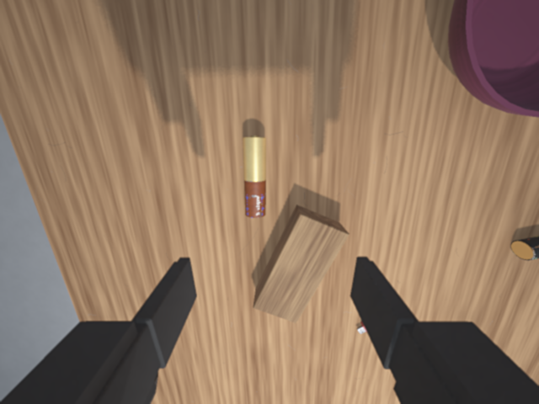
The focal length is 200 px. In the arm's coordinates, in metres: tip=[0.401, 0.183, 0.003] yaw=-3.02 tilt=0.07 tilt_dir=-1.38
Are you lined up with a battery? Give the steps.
Battery: pixel (254, 176)
Spot straight below the gripper: (273, 217)
Gap right in the image ≈ -0.014 m
Gap up in the image ≈ 0.042 m
Image right, in the arm's axes = (cos(yaw), sin(yaw)) = (cos(-3.02), sin(-3.02)) = (-0.993, -0.121)
Image up, in the arm's axes = (-sin(yaw), cos(yaw)) = (0.121, -0.993)
Move = gap right × image right + gap up × image up = -0.014 × (-0.993, -0.121) + 0.042 × (0.121, -0.993) = (0.019, -0.040) m
New position = tip + move = (0.401, 0.183) + (0.019, -0.040) = (0.420, 0.143) m
Length of the move = √(0.019² + (-0.040)²) = 0.044 m
Lined up (within 0.02 m)? 0.044 ≥ 0.02, so no
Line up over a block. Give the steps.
Block: pixel (299, 263)
Spot straight below the gripper: (273, 217)
Gap right in the image ≈ 0.022 m
Gap up in the image ≈ -0.032 m
Image right, in the arm's axes = (cos(yaw), sin(yaw)) = (cos(-3.02), sin(-3.02)) = (-0.993, -0.121)
Image up, in the arm's axes = (-sin(yaw), cos(yaw)) = (0.121, -0.993)
Move = gap right × image right + gap up × image up = 0.022 × (-0.993, -0.121) + (-0.032) × (0.121, -0.993) = (-0.026, 0.029) m
New position = tip + move = (0.401, 0.183) + (-0.026, 0.029) = (0.375, 0.212) m
Length of the move = √((-0.026)² + 0.029²) = 0.039 m
Lined up before the move (within 0.02 m)? 0.039 ≥ 0.02, so no
